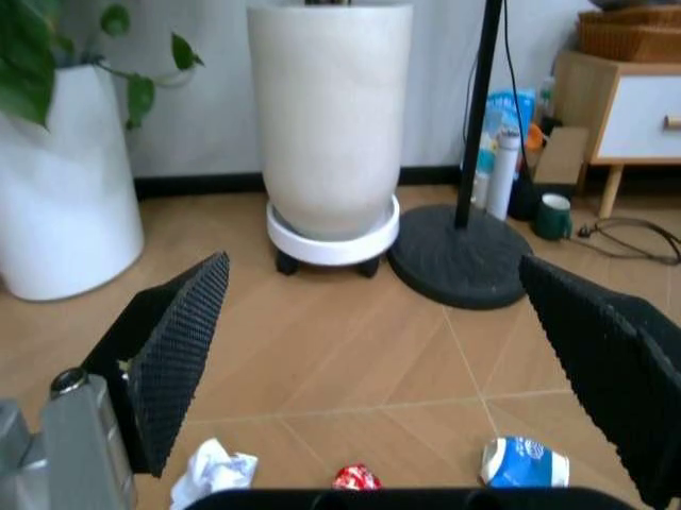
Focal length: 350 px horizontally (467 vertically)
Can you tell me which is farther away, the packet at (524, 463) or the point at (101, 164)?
The point at (101, 164)
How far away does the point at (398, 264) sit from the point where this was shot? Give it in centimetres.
92.1 cm
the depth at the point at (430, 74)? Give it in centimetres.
121.9 cm
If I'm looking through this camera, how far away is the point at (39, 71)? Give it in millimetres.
612 mm
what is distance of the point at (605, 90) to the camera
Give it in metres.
0.999 m
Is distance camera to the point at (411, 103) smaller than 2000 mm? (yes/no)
Yes
